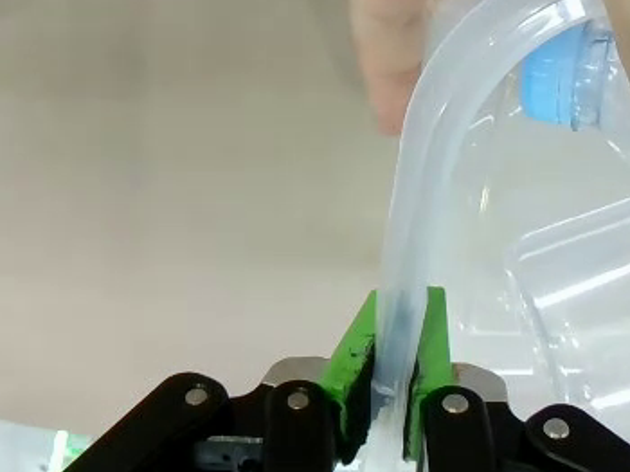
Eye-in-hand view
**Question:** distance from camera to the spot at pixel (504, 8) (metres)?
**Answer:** 0.113 m.

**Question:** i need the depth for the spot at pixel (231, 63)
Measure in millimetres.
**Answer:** 286 mm.

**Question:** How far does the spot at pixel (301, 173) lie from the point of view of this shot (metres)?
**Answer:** 0.321 m.

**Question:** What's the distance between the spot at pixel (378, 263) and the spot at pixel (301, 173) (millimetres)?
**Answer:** 70 mm.

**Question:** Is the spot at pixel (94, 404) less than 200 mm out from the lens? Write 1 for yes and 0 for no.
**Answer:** 0

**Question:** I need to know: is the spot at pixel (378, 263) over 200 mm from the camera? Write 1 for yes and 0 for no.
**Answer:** 1

